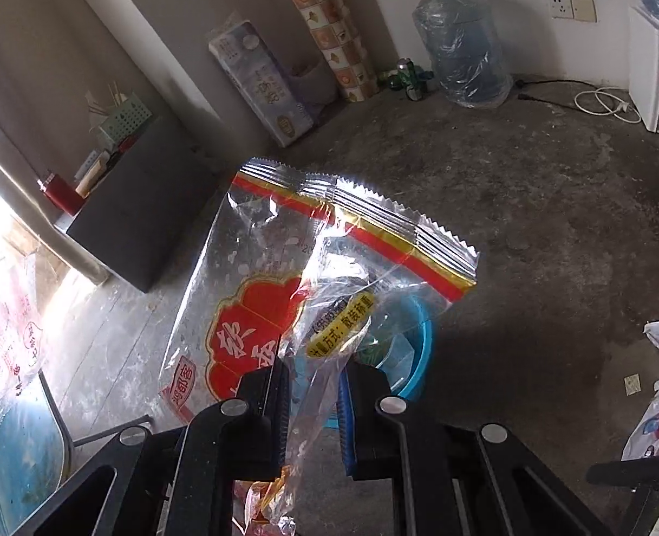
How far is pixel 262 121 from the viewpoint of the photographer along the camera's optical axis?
1.22 metres

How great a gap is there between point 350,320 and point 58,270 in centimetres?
260.2

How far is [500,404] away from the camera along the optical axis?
51.8 centimetres

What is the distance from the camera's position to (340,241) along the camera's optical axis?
11.9 cm

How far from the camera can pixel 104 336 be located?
1.15 metres

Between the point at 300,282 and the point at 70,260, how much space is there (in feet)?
5.24

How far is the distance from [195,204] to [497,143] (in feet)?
3.72

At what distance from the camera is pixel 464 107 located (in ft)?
3.31

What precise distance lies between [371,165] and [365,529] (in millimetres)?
975

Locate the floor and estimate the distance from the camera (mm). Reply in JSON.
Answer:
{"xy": [556, 207], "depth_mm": 669}

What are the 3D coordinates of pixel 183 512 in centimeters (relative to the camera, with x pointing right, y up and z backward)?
(-2.6, -4.5, -4.4)

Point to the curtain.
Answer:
[15, 84]

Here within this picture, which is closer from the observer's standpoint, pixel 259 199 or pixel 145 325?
pixel 259 199

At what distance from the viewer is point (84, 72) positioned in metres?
0.91

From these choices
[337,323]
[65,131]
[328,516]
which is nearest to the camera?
[337,323]

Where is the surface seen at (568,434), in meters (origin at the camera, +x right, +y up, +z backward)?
(0.430, -0.294, -0.426)

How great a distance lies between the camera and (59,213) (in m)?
1.04

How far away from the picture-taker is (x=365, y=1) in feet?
3.35

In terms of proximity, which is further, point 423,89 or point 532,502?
point 423,89
